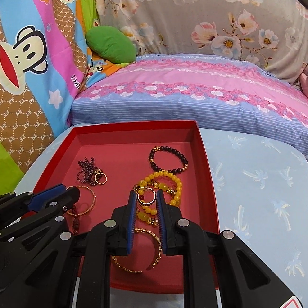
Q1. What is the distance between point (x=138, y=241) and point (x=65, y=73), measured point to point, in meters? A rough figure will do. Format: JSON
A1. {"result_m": 0.51}

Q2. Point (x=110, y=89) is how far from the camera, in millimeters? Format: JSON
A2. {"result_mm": 436}

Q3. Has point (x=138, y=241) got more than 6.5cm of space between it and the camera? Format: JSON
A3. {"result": true}

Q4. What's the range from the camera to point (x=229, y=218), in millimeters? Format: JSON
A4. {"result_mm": 161}

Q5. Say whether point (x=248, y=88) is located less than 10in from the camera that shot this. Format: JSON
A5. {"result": false}

